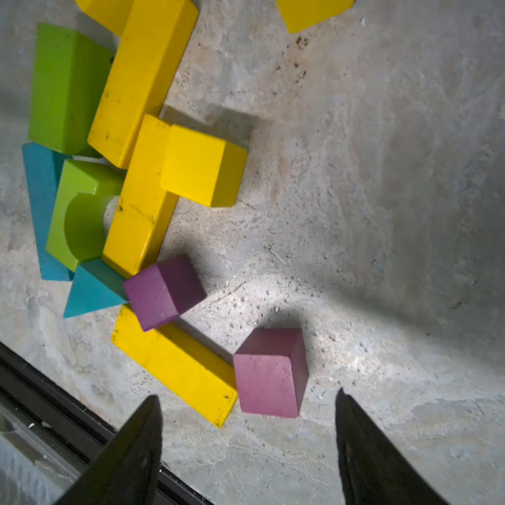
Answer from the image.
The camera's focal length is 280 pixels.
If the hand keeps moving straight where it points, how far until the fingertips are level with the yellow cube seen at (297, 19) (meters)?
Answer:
Something like 0.104 meters.
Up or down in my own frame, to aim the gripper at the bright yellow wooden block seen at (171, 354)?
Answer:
It's down.
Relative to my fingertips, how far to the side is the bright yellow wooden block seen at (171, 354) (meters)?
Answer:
0.044 meters left, more or less.
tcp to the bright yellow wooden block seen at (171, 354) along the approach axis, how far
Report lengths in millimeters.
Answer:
Approx. 66 millimeters.
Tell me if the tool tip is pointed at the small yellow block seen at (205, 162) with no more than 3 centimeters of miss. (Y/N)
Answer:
N.
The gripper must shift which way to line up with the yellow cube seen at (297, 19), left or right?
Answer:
The yellow cube seen at (297, 19)? right.
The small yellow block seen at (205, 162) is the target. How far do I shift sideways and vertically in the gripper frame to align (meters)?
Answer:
It's 0.018 meters left and 0.062 meters up.
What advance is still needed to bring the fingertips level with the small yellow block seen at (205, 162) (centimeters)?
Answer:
Roughly 7.4 centimeters.
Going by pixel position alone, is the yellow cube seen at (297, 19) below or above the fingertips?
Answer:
The yellow cube seen at (297, 19) appears above the fingertips in the frame.
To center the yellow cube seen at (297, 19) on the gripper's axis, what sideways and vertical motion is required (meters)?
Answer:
Move 0.025 meters right and 0.119 meters up.
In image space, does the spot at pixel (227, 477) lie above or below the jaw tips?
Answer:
In the 2D image, the spot at pixel (227, 477) is below the jaw tips.
